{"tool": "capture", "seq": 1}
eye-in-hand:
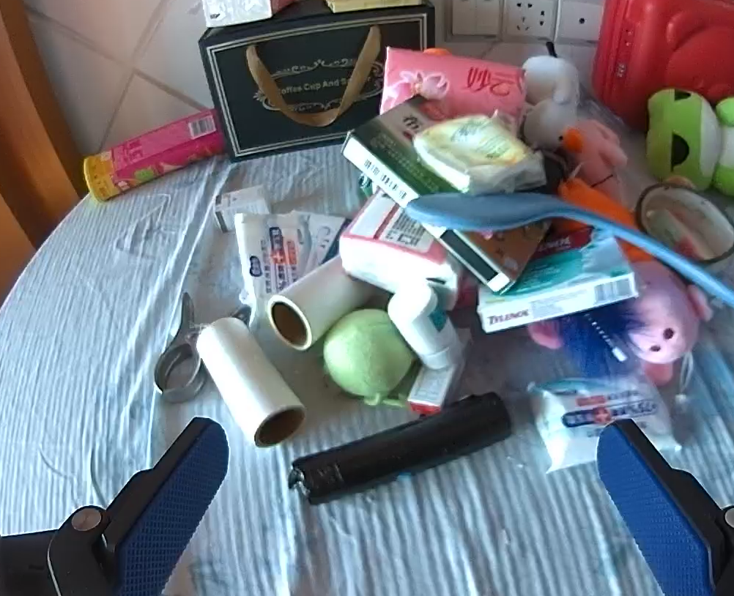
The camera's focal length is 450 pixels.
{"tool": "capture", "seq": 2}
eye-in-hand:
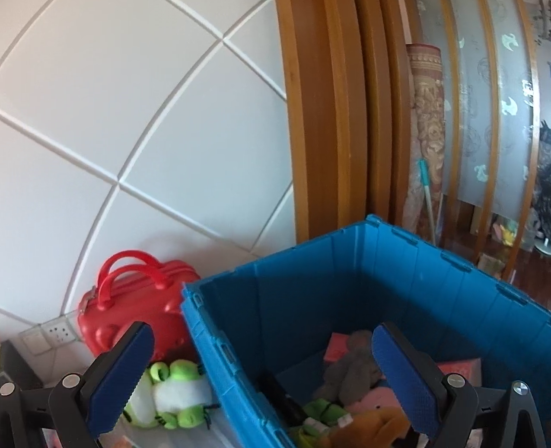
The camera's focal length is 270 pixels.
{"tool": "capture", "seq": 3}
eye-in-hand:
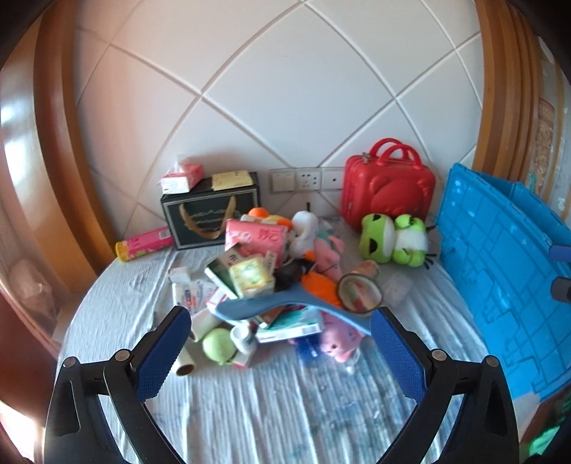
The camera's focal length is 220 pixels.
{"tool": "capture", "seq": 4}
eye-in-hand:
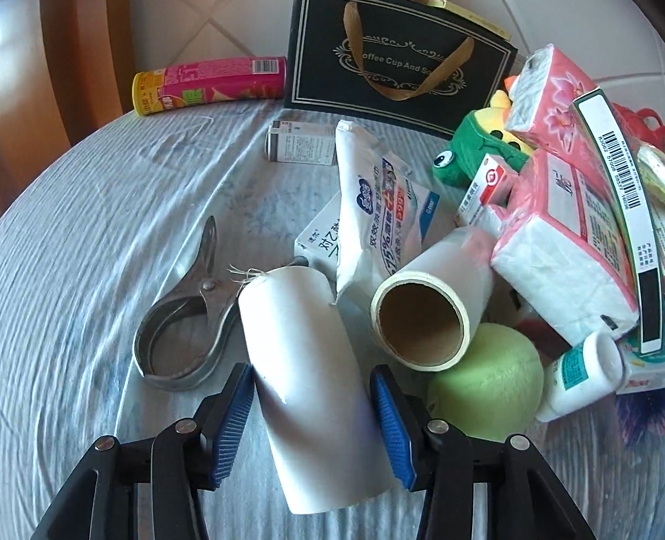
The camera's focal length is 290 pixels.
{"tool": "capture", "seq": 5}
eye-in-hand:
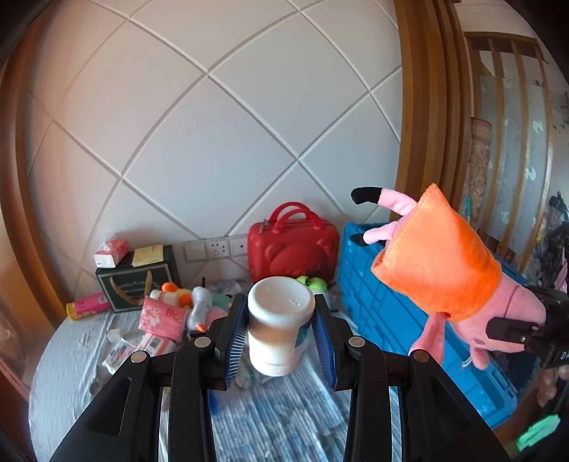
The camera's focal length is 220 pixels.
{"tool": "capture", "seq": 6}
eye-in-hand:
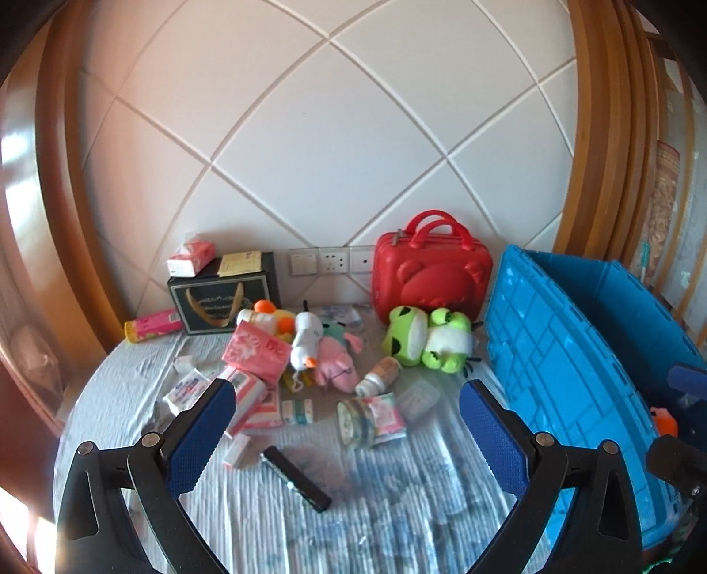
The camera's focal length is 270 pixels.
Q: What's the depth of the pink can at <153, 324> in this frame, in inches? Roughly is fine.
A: 25 inches
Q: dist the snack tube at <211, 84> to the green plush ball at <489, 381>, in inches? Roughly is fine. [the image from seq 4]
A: 16 inches
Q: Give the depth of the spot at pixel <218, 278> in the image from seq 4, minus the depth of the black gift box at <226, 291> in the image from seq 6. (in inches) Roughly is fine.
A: -19 inches
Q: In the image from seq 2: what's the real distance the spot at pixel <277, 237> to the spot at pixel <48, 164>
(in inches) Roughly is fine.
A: 26 inches
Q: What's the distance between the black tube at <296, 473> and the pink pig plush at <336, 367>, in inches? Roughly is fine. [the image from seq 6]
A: 9 inches
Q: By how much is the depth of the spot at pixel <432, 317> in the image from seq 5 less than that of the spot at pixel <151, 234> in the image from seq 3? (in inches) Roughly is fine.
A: 19 inches
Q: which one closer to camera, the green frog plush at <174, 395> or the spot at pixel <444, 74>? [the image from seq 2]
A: the green frog plush at <174, 395>
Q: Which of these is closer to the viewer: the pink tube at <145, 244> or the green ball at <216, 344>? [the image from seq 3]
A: the green ball
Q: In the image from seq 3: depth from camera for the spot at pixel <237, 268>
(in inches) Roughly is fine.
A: 14 inches
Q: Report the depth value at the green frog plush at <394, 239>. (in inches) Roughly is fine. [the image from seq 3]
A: 21 inches
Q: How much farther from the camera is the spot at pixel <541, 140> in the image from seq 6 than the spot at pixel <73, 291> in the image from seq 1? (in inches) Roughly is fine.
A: 4 inches
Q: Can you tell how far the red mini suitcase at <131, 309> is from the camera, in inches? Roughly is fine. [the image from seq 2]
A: 18 inches
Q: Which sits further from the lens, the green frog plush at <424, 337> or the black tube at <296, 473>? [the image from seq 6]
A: the green frog plush
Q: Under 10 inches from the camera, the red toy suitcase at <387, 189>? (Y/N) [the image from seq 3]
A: N
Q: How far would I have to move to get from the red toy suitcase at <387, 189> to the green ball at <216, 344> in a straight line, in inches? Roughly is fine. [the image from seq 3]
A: 23 inches
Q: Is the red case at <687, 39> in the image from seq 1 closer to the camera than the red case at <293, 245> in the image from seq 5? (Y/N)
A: Y
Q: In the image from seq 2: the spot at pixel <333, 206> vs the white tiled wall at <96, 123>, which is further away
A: the spot at pixel <333, 206>
